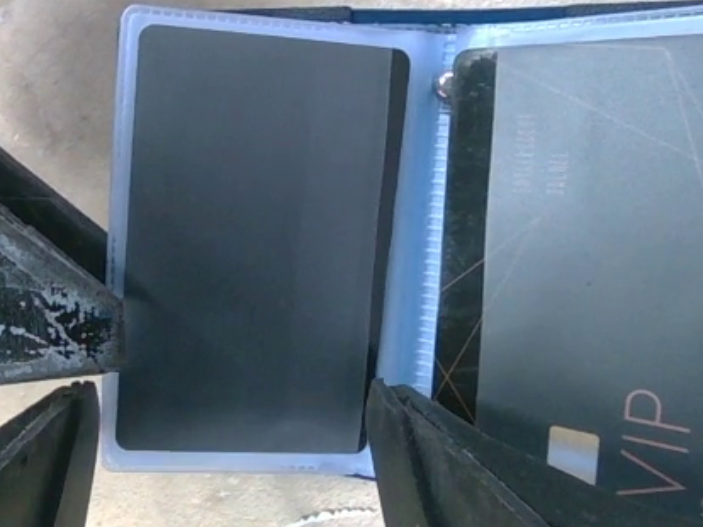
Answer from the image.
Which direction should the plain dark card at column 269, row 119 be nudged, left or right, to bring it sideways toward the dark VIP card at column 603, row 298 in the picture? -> right
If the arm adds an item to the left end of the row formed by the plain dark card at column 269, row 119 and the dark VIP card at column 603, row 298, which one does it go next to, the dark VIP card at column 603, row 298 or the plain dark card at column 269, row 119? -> the plain dark card
